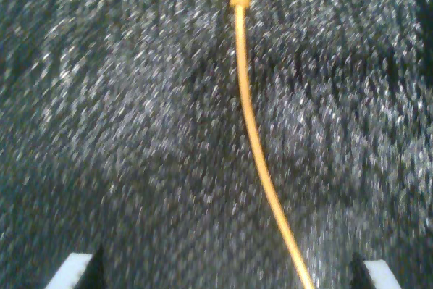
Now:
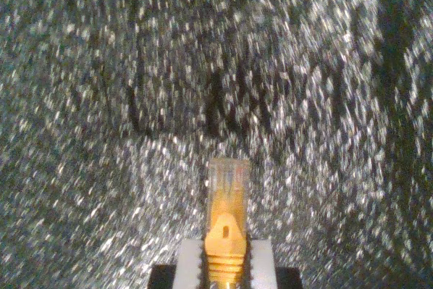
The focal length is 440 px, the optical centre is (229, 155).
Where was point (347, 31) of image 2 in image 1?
[394, 27]
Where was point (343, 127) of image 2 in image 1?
[398, 102]
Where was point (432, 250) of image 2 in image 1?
out of view
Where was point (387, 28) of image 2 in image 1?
[425, 26]
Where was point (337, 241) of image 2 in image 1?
[400, 210]
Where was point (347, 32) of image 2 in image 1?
[395, 28]
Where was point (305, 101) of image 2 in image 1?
[365, 79]
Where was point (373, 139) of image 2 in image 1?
[424, 115]
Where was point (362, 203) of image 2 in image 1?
[420, 173]
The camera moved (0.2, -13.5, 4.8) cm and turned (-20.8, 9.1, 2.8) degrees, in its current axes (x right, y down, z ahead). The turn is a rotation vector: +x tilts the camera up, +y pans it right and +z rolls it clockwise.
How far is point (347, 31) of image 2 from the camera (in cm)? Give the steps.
In image 1: (394, 27)
Lens distortion: small
Corrected for the turn = (394, 27) rotated by (20.8, -9.1, -2.8) degrees = (330, -172)
Disparity in y = -172 - 31 = -203 px
Pixels from centre = -172 - 155 = -327 px
Depth = (focal length × move down - pixels from centre × move ahead) / disparity = (440 × (-13.5) - (-327) × 4.8) / (-203) = (-5940 - (-1569.6)) / (-203) = -4370.4 / (-203) = 21.5 cm
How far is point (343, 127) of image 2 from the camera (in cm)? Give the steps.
In image 1: (398, 102)
Lens distortion: small
Corrected for the turn = (398, 102) rotated by (20.8, -9.1, -2.8) degrees = (329, -76)
Disparity in y = -76 - 127 = -203 px
Pixels from centre = -76 - 155 = -231 px
Depth = (focal length × move down - pixels from centre × move ahead) / disparity = (440 × (-13.5) - (-231) × 4.8) / (-203) = (-5940 - (-1108.8)) / (-203) = -4831.2 / (-203) = 23.8 cm
